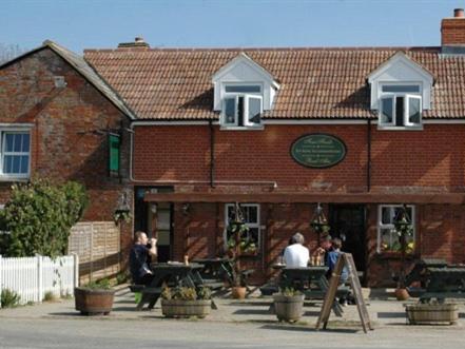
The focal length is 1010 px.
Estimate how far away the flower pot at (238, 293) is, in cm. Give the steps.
Edge pixels: (231, 292), (246, 292)
Real size ≈ 35.6 cm
Size in the image = 246 − 231 = 15 px
Distance = focal length × real size / size in the image = 1010 × 35.6 / 15 = 2397.1 cm
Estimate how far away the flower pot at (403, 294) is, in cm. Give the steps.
Edge pixels: (394, 295), (409, 295)
Real size ≈ 35.8 cm
Size in the image = 409 − 394 = 15 px
Distance = focal length × real size / size in the image = 1010 × 35.8 / 15 = 2410.5 cm
